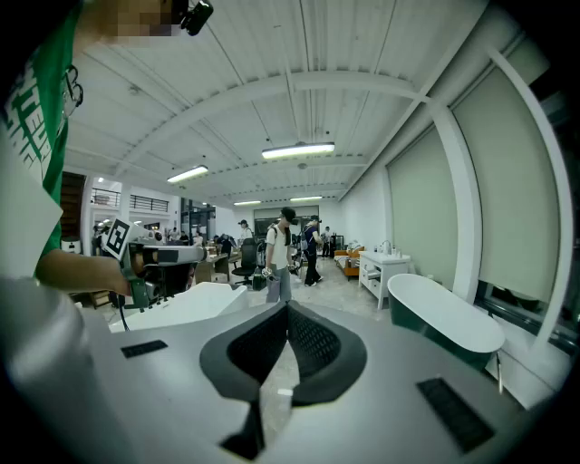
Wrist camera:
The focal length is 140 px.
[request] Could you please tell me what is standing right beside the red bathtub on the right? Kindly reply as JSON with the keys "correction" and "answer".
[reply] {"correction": "The bathtub on the right is dark green on the outside and white inside, not red.", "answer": "A white table or cabinet with items on top stands beside it."}
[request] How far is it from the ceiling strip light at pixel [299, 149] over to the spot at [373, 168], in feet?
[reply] 6.0 ft
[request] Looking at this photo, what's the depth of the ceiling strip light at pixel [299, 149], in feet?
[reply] 6.3 ft
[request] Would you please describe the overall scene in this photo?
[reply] This is a wide fisheye view of a large, bright indoor space with a white ribbed ceiling and several people standing around. Furniture and equipment are spread across the room, with large pale panels along the right side. In the foreground are a smooth grey surface and a pair of black, textured gripper fingers.
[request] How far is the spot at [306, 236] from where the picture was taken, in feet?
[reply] 9.1 ft
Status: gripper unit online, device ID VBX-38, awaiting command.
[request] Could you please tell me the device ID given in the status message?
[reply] The device ID is VBX-38.
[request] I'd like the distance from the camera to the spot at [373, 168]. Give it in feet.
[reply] 8.5 ft
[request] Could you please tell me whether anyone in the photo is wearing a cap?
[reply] Yes, someone is.
